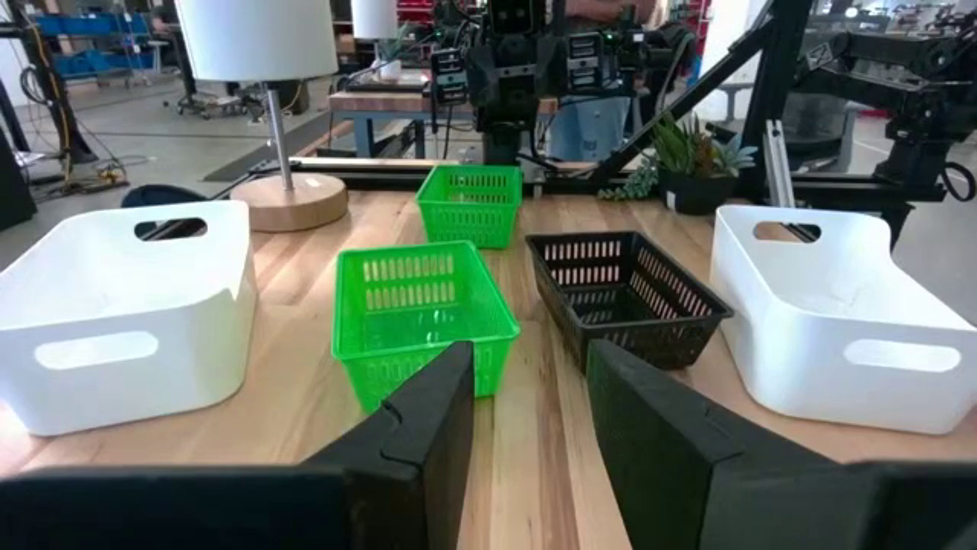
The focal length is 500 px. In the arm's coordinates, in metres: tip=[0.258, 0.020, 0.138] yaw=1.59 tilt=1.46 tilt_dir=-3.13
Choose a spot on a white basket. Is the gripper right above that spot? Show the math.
White basket: at (144, 361)
Where the gripper would land: below the image
Error right in the image ≈ -0.220 m
Error up in the image ≈ 0.156 m
Image right, in the arm's axes = (cos(yaw), sin(yaw)) = (cos(1.59), sin(1.59)) = (-0.019, 1.000)
Image up, in the arm's axes = (-sin(yaw), cos(yaw)) = (-1.000, -0.019)
Move = error right * image right + error up * image up = -0.220 * (-0.019, 1.000) + 0.156 * (-1.000, -0.019) = (-0.152, -0.223) m
Goal = tip + move = (0.258, 0.020) + (-0.152, -0.223) = (0.106, -0.203) m
Distance to move = sqrt((-0.152)^2 + (-0.223)^2) = 0.270 m
Lined up (within 0.02 m)? 0.270 >= 0.02, so no
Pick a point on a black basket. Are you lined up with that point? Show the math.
Black basket: at (622, 297)
Where the gripper would land: below the image
Error right in the image ≈ 0.116 m
Error up in the image ≈ 0.323 m
Image right, in the arm's axes = (cos(yaw), sin(yaw)) = (cos(1.59), sin(1.59)) = (-0.019, 1.000)
Image up, in the arm's axes = (-sin(yaw), cos(yaw)) = (-1.000, -0.019)
Move = error right * image right + error up * image up = 0.116 * (-0.019, 1.000) + 0.323 * (-1.000, -0.019) = (-0.325, 0.110) m
Goal = tip + move = (0.258, 0.020) + (-0.325, 0.110) = (-0.067, 0.130) m
Distance to move = sqrt((-0.325)^2 + 0.110^2) = 0.343 m
Lined up (within 0.02 m)? 0.343 >= 0.02, so no
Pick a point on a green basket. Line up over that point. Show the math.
Green basket: at (477, 205)
Where the gripper would land: below the image
Error right in the image ≈ -0.024 m
Error up in the image ≈ 0.428 m
Image right, in the arm's axes = (cos(yaw), sin(yaw)) = (cos(1.59), sin(1.59)) = (-0.019, 1.000)
Image up, in the arm's axes = (-sin(yaw), cos(yaw)) = (-1.000, -0.019)
Move = error right * image right + error up * image up = -0.024 * (-0.019, 1.000) + 0.428 * (-1.000, -0.019) = (-0.428, -0.032) m
Goal = tip + move = (0.258, 0.020) + (-0.428, -0.032) = (-0.170, -0.012) m
Distance to move = sqrt((-0.428)^2 + (-0.032)^2) = 0.429 m
Lined up before the move (within 0.02 m)? 0.429 >= 0.02, so no
